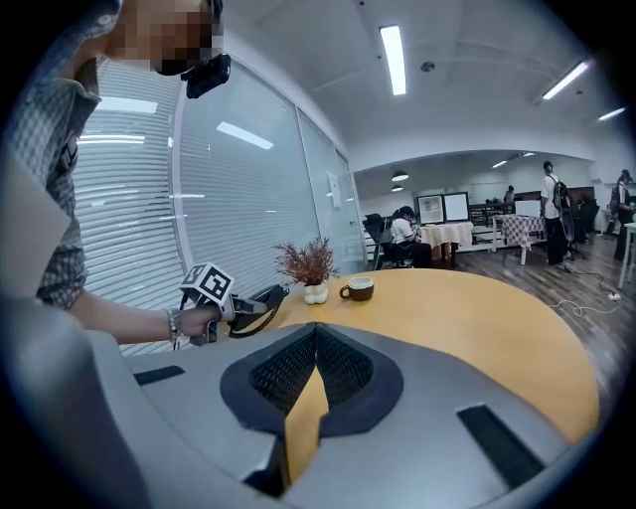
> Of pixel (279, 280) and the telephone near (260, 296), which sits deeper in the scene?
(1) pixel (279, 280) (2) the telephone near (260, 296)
1
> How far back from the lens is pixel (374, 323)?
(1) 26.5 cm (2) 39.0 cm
2
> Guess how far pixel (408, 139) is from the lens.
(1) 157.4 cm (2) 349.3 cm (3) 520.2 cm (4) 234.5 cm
4
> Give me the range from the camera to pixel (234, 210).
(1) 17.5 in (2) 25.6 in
2
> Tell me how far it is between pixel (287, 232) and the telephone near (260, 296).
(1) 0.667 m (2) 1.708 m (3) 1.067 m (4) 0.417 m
1
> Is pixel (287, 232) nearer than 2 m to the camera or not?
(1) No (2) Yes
2
